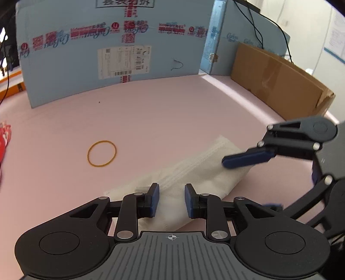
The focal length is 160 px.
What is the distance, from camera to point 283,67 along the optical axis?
0.313 metres

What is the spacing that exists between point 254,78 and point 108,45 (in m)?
0.417

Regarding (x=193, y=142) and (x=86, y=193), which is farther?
(x=193, y=142)

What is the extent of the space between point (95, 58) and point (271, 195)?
0.422 meters

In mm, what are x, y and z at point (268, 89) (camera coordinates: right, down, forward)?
(276, -174, 391)

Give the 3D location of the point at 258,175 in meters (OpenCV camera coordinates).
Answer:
(0.131, 0.042, 0.225)

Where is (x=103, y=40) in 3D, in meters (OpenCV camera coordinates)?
(-0.148, -0.230, 0.261)

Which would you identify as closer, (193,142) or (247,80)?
(193,142)

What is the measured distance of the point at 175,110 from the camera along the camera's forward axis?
1.015 ft

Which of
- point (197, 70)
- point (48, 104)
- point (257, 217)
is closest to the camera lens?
point (257, 217)

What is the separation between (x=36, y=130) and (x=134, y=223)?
0.290 meters

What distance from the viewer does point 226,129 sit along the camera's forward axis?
0.293 metres

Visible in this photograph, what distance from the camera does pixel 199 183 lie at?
172mm

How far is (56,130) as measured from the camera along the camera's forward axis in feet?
0.748

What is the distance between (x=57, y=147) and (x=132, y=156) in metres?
0.125

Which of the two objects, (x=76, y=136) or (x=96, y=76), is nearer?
(x=76, y=136)

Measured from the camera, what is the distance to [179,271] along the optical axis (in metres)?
0.041

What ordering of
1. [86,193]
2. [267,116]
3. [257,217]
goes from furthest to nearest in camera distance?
[267,116]
[86,193]
[257,217]

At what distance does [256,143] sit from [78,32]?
0.418m

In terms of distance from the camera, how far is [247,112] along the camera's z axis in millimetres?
359

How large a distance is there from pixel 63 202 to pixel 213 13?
59.6cm

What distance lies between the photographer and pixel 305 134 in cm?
12.7

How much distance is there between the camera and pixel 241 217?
76mm
